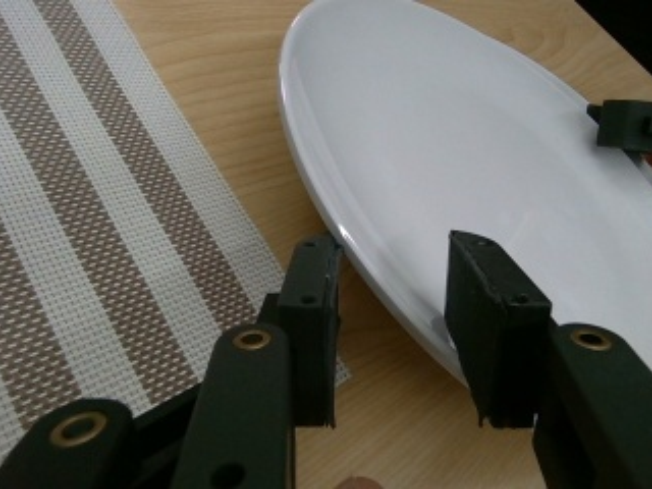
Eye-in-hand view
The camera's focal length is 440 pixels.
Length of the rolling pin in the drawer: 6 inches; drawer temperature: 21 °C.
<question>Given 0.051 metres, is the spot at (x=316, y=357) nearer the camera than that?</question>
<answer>nope</answer>
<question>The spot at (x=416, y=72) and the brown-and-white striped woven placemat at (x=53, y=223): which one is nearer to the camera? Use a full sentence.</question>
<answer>In the comparison between the spot at (x=416, y=72) and the brown-and-white striped woven placemat at (x=53, y=223), the closer to the camera is the brown-and-white striped woven placemat at (x=53, y=223).</answer>
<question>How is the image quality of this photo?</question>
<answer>Slightly soft and grainy</answer>
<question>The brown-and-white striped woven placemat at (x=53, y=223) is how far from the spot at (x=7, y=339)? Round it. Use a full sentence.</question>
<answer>A string stretched from the spot at (x=7, y=339) to the brown-and-white striped woven placemat at (x=53, y=223) would measure 0.03 metres.</answer>
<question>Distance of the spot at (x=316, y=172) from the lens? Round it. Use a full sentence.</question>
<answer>The photo places the spot at (x=316, y=172) at a depth of 0.11 metres.</answer>
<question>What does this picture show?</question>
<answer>A black two-fingered gripper is at the edge of a large white plate on a wooden surface, with a striped woven mat to the left.</answer>
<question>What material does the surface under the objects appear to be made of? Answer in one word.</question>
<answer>Wood</answer>
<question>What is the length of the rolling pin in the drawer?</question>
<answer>The rolling pin in the drawer is 6 inches long.</answer>
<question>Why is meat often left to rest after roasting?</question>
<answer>Resting lets the juices redistribute so the meat stays moist when it is cut.</answer>
